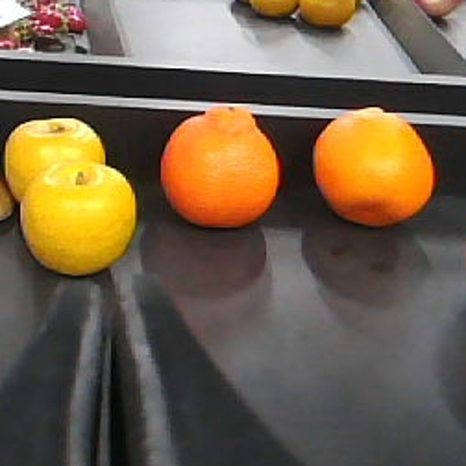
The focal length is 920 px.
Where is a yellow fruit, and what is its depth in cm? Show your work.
Location: (80, 206)
Edge pixels: (21, 218), (135, 218)
Apparent span = 135 - 21 = 114 px
Real span ≈ 8.2 cm
Depth = focal length * real span / apparent span = 920 * 8.2 / 114 = 66.2 cm
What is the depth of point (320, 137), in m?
0.77
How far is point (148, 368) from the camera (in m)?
0.09
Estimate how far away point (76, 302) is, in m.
0.11
